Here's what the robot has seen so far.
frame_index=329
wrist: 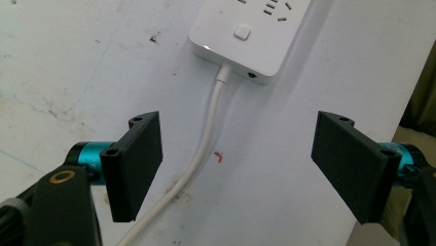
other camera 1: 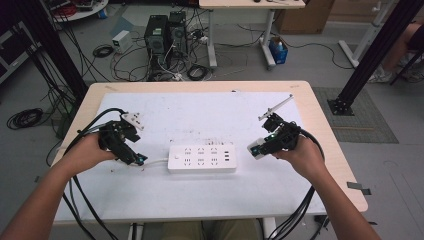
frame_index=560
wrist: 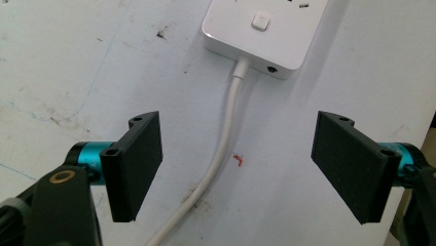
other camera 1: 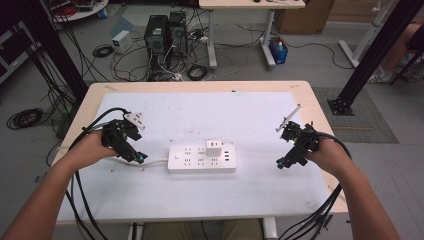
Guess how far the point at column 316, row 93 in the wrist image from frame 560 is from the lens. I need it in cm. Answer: Approximately 20.3 cm
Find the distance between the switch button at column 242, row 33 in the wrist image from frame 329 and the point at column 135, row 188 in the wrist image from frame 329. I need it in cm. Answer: Approximately 16.3 cm
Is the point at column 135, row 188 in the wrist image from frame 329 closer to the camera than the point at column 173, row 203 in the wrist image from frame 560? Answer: Yes
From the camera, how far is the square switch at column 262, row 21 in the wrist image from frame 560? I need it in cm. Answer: Approximately 17.6 cm
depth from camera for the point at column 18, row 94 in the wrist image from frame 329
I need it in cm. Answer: Approximately 22.6 cm
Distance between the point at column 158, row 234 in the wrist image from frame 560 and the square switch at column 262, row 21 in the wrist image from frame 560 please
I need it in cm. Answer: Approximately 19.9 cm
